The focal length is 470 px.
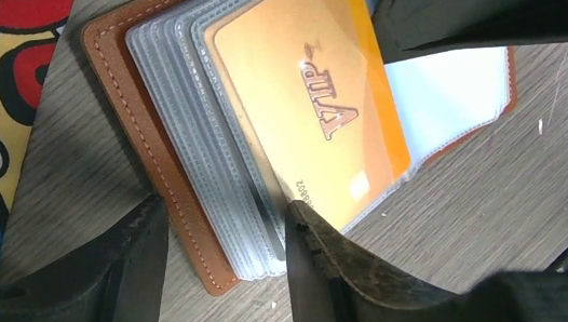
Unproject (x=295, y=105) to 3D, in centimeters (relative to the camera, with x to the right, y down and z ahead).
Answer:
(0.3, -1.7, 14.3)

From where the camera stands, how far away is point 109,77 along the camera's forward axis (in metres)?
0.13

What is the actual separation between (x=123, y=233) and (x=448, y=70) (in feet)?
0.43

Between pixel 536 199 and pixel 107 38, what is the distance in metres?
0.23

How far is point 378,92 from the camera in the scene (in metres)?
0.16

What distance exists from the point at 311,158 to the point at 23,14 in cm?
9.2

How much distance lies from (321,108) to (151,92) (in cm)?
5.3

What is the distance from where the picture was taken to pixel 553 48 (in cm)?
22.8

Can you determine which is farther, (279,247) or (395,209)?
(395,209)

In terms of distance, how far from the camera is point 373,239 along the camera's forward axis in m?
0.21

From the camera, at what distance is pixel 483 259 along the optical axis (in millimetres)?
257

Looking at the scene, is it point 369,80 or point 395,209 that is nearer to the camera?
point 369,80

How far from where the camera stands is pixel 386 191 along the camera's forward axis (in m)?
0.18

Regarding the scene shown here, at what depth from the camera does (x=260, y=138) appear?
0.14 metres

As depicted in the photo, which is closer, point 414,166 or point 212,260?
point 212,260

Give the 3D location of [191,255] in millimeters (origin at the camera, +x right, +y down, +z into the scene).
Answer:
(-31, 32, 155)

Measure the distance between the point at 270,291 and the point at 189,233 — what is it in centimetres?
5.4

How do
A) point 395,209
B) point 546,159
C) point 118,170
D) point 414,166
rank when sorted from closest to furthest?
point 118,170, point 414,166, point 395,209, point 546,159

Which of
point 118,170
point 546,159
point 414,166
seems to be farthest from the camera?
point 546,159

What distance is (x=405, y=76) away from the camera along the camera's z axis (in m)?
0.17

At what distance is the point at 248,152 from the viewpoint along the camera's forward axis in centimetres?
13.8

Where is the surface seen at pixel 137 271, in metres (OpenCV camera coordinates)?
(-0.031, 0.024, 0.098)

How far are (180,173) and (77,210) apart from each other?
0.03 m
